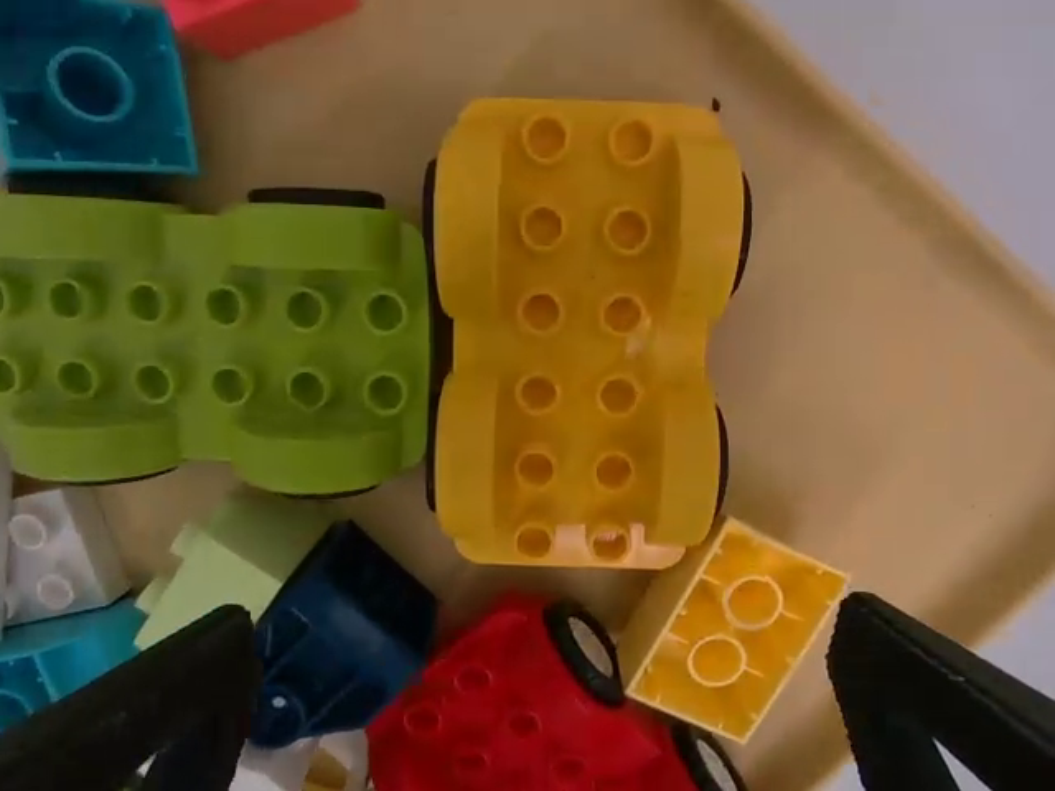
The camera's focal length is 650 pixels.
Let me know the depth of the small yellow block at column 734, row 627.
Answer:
Around 5.7 in.
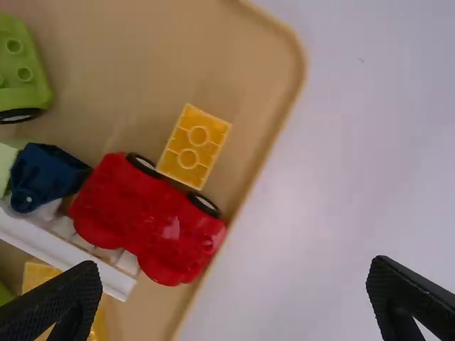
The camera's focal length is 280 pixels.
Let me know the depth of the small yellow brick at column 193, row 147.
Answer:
Around 7.1 in.
